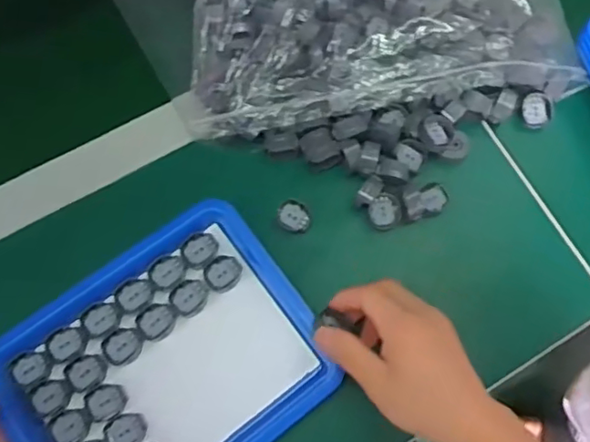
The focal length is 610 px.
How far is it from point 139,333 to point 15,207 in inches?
5.86

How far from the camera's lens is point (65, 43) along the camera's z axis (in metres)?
1.00

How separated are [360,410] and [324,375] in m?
0.04

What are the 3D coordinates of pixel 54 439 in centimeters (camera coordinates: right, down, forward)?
(-17.1, 15.6, 45.0)

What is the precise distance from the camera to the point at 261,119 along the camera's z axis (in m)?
0.48

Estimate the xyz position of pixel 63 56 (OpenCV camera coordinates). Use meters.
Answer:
(-0.381, -0.271, 1.024)

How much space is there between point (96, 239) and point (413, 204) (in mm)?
276

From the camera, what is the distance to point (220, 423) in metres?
0.46

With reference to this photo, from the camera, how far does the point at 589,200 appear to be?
0.51 meters

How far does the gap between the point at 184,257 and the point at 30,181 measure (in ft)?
0.48

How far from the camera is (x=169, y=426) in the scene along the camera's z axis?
459 millimetres

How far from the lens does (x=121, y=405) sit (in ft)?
1.51

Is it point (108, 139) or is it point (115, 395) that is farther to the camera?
point (108, 139)

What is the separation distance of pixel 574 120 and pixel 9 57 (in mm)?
845

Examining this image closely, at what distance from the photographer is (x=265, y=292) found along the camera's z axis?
18.80 inches

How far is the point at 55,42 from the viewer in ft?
3.23

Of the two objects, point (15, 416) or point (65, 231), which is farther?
point (65, 231)

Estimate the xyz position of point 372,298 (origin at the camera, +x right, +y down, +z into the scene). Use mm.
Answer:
(54, 53, 417)

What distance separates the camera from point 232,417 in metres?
0.46

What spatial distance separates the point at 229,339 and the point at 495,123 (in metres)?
0.29
